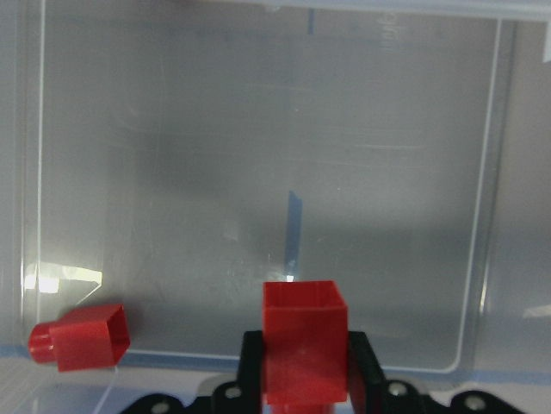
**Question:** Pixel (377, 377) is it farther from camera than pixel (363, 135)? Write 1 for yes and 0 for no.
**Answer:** 0

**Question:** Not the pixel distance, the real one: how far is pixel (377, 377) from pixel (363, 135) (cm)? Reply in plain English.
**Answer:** A string stretched from pixel (377, 377) to pixel (363, 135) would measure 18.8 cm.

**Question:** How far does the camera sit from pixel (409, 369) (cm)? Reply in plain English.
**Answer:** The image puts pixel (409, 369) at a depth of 29.8 cm.

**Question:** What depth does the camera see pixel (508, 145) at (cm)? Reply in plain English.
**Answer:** In camera coordinates, pixel (508, 145) has a depth of 28.1 cm.

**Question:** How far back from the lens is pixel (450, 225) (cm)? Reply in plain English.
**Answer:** The camera depth at pixel (450, 225) is 28.6 cm.

